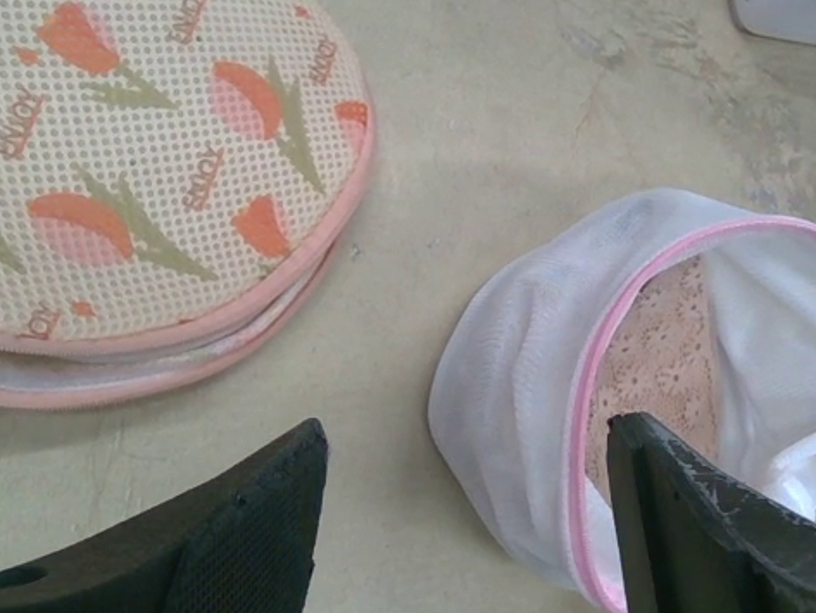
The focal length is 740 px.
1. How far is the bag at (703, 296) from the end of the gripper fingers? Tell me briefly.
21.0 cm in a straight line.
